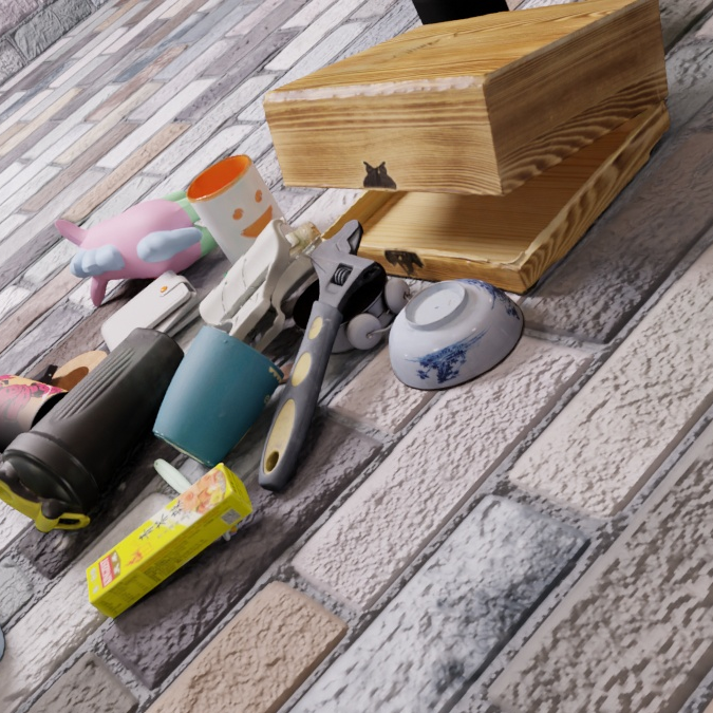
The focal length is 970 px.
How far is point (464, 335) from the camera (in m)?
0.764
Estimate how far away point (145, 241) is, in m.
1.113
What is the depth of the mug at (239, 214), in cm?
108.5
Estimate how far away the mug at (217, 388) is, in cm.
85.9
